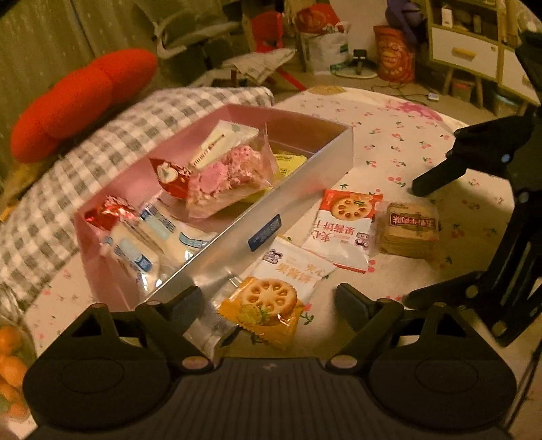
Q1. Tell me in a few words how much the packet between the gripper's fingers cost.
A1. Can't tell its price

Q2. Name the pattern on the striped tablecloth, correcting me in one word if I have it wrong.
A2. Floral

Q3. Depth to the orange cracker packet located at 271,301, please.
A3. 14.7 centimetres

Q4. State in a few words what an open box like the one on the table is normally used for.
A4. Holding and storing items

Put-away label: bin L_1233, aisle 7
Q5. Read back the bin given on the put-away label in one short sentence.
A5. The bin is L_1233.

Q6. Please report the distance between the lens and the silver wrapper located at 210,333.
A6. 14.9 centimetres

